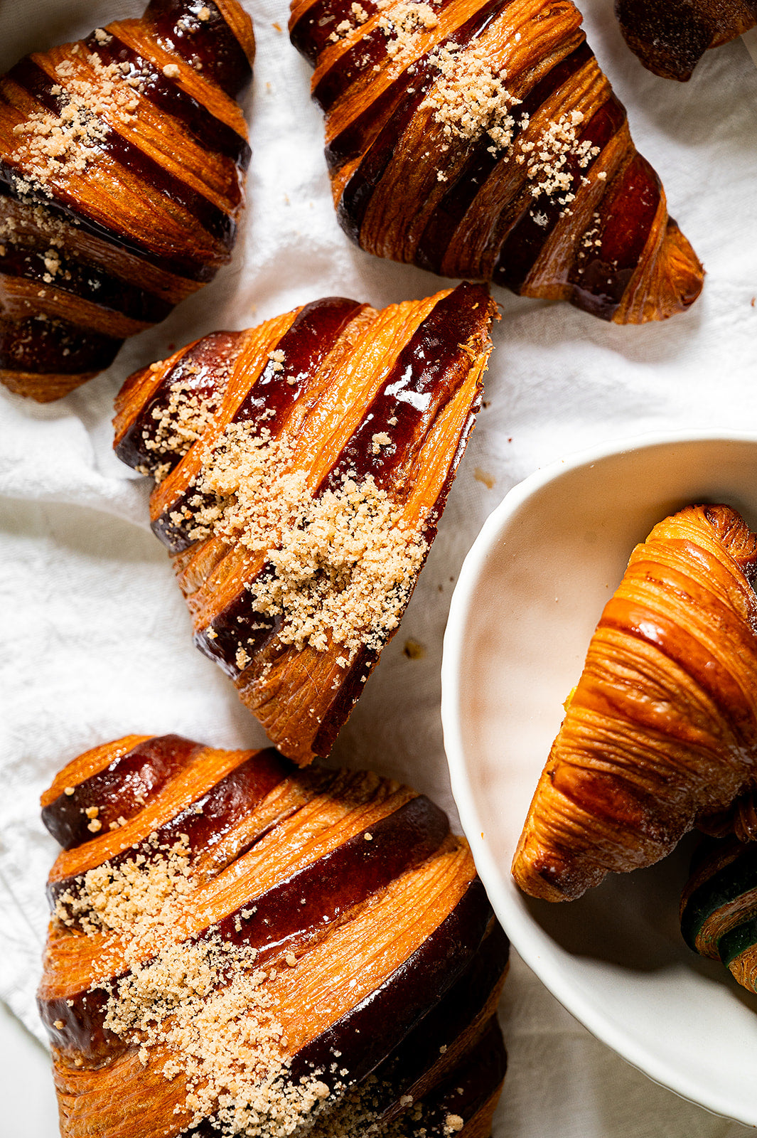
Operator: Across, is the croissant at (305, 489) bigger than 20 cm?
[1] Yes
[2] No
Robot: 2
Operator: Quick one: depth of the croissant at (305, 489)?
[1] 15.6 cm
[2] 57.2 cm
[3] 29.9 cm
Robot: 3
